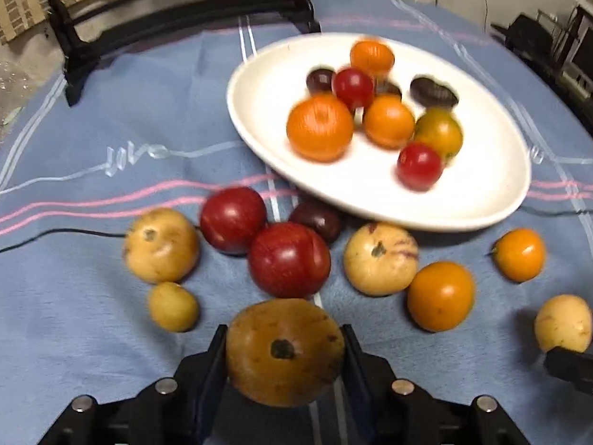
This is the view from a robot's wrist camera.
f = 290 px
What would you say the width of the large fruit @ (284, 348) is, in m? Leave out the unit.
0.043
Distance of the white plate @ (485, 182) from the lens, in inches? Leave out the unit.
7.2
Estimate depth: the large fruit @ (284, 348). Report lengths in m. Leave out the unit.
0.098
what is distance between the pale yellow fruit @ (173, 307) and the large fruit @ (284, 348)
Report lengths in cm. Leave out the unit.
7.1
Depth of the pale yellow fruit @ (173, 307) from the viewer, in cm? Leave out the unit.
14.0
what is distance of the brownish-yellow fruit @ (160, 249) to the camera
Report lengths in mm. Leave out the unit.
146
